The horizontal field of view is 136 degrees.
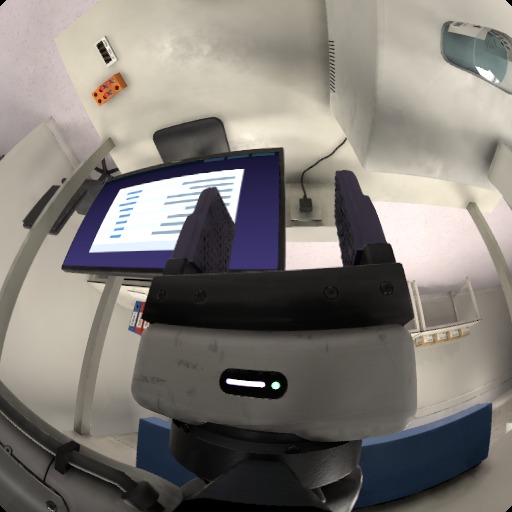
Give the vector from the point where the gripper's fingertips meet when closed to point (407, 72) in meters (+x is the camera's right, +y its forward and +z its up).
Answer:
(0.159, 0.011, 0.177)

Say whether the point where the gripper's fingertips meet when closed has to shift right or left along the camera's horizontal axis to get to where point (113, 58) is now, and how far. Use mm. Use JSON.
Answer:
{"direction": "left", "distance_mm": 382}

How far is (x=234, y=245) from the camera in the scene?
1.079 feet

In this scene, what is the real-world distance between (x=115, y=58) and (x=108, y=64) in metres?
0.029

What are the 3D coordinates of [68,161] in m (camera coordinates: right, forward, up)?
(-1.804, 1.373, 0.909)

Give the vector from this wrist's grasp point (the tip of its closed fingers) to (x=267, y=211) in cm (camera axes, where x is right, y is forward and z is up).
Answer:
(0.5, 22.6, 4.1)

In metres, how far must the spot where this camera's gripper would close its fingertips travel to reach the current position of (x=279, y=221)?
0.215

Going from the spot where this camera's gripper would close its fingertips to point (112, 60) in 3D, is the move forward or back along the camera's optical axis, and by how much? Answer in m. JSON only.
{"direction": "forward", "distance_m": 0.175}

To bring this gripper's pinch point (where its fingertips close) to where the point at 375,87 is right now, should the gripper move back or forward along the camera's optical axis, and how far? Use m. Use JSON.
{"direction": "forward", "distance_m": 0.044}

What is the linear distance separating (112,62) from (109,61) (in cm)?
1.1

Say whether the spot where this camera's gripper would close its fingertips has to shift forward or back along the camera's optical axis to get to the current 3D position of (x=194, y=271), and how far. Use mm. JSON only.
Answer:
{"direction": "back", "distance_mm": 29}

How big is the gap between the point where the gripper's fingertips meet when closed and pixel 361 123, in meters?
0.239

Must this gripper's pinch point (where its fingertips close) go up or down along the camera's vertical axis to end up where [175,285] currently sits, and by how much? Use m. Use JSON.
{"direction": "down", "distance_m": 0.044}

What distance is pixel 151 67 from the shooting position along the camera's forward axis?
1.146ft

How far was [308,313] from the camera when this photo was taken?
0.059 m

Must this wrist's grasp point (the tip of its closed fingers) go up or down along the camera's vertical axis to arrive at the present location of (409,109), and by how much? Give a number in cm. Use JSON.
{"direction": "up", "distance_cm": 15.0}

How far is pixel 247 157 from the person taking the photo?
0.440 meters

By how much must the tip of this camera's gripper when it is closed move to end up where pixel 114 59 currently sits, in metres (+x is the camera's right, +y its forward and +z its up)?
(-0.380, 0.174, 0.475)

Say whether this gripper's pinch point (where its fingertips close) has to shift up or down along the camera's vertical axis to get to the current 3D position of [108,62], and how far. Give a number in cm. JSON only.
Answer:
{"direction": "up", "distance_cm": 47.5}
